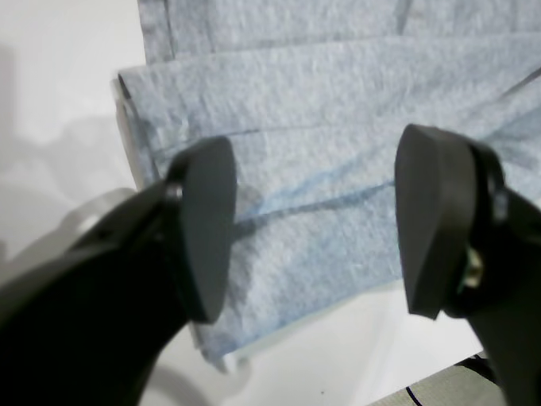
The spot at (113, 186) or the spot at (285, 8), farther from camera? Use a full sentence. Looking at the spot at (113, 186) and the spot at (285, 8), the one further back is the spot at (285, 8).
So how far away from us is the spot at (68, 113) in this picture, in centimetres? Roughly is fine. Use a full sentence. The spot at (68, 113) appears at a camera distance of 18 centimetres.
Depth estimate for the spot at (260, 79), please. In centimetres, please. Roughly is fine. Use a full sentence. From the lens, the spot at (260, 79) is about 21 centimetres away.
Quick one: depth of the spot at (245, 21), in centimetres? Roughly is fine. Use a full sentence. From where the picture was taken, the spot at (245, 21) is about 21 centimetres away.
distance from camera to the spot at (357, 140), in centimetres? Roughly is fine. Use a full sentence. The camera sees the spot at (357, 140) at a depth of 23 centimetres.
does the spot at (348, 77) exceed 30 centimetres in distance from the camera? No.
